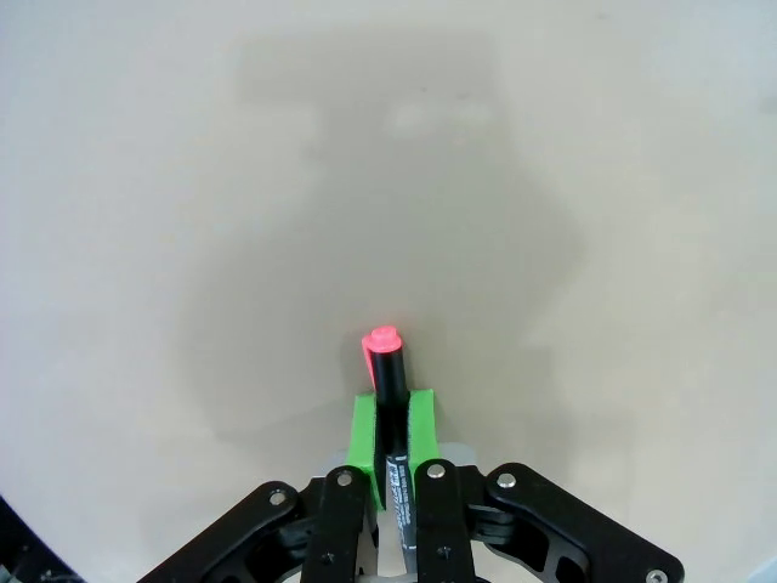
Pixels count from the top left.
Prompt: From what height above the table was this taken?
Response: The lens's height over the table is 14 centimeters.

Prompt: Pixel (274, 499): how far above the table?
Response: Measured up from the table, pixel (274, 499) is at 6 centimeters.

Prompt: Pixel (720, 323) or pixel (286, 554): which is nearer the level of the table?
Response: Of pixel (720, 323) and pixel (286, 554), pixel (720, 323) is lower.

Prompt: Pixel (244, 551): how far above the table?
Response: Pixel (244, 551) is 7 centimeters above the table.

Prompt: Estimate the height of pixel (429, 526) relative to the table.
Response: Relative to the table, the height of pixel (429, 526) is 7 centimeters.

